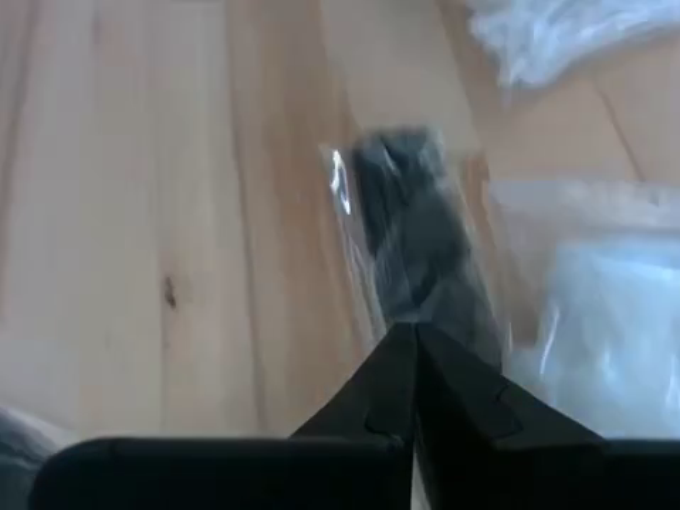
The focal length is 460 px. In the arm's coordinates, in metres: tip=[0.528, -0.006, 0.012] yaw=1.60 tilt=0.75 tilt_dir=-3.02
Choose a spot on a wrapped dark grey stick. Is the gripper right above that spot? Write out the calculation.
Wrapped dark grey stick: at (410, 306)
Going straight down, the gripper lands at: (421, 354)
Error right in the image ≈ -0.003 m
Error up in the image ≈ 0.013 m
Image right, in the arm's axes = (cos(yaw), sin(yaw)) = (cos(1.60), sin(1.60)) = (-0.029, 1.000)
Image up, in the arm's axes = (-sin(yaw), cos(yaw)) = (-1.000, -0.029)
Move = error right × image right + error up × image up = -0.003 × (-0.029, 1.000) + 0.013 × (-1.000, -0.029) = (-0.013, -0.003) m
Target = tip + move = (0.528, -0.006) + (-0.013, -0.003) = (0.515, -0.009) m
Distance to move = √((-0.013)² + (-0.003)²) = 0.013 m
Lined up (within 0.02 m)? 0.013 < 0.02, so yes
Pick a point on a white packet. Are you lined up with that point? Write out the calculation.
White packet: at (673, 340)
Going straight down, the gripper lands at: (421, 354)
Error right in the image ≈ 0.065 m
Error up in the image ≈ 0.001 m
Image right, in the arm's axes = (cos(yaw), sin(yaw)) = (cos(1.60), sin(1.60)) = (-0.029, 1.000)
Image up, in the arm's axes = (-sin(yaw), cos(yaw)) = (-1.000, -0.029)
Move = error right × image right + error up × image up = 0.065 × (-0.029, 1.000) + 0.001 × (-1.000, -0.029) = (-0.003, 0.065) m
Target = tip + move = (0.528, -0.006) + (-0.003, 0.065) = (0.525, 0.059) m
Distance to move = √((-0.003)² + 0.065²) = 0.065 m
Lined up (within 0.02 m)? 0.065 ≥ 0.02, so no
